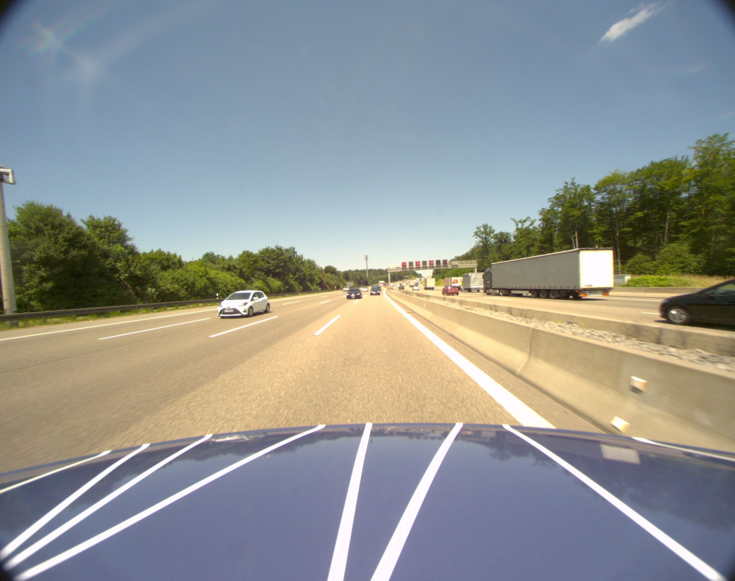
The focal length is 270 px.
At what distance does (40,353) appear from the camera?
775 centimetres

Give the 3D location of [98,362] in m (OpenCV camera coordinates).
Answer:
(-6.52, 1.76, 6.52)

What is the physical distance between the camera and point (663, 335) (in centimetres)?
769

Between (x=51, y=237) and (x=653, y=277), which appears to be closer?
(x=51, y=237)

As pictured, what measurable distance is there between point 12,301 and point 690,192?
9196cm

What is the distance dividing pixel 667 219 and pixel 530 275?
56.7 metres

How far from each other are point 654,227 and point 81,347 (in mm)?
96892

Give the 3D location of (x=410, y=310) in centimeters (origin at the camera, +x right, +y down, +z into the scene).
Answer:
(270, 125, 1697)

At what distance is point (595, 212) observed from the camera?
69.7 meters

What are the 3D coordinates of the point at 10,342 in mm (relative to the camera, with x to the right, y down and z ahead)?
(-12882, 1874, 9716)

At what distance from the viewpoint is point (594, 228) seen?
7054cm

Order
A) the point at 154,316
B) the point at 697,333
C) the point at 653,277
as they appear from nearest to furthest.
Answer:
the point at 697,333, the point at 154,316, the point at 653,277

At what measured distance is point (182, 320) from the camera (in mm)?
15327

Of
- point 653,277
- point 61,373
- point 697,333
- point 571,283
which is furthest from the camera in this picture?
point 653,277

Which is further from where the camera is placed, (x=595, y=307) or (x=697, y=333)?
(x=595, y=307)

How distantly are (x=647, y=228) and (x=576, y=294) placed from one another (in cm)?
6750

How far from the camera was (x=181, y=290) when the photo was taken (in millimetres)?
31231

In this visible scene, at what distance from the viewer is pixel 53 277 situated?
1919 centimetres

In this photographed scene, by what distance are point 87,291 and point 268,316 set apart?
17.3 meters

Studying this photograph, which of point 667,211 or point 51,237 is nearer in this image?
point 51,237

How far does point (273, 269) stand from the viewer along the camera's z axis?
63977mm

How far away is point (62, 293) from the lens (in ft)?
66.1

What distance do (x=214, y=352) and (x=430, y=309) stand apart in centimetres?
815
